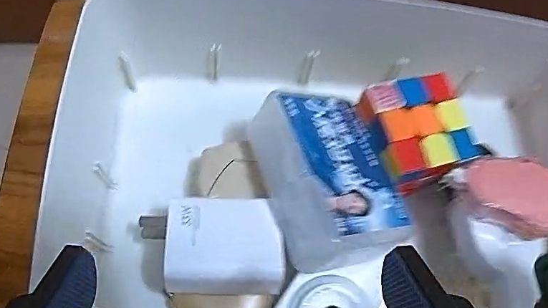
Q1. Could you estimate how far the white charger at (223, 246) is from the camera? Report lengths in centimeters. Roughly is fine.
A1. 19 centimeters

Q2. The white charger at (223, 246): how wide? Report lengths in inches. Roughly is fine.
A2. 2 inches

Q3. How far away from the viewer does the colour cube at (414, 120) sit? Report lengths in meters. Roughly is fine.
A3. 0.21 meters

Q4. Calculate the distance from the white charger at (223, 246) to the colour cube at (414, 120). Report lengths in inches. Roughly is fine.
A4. 5 inches

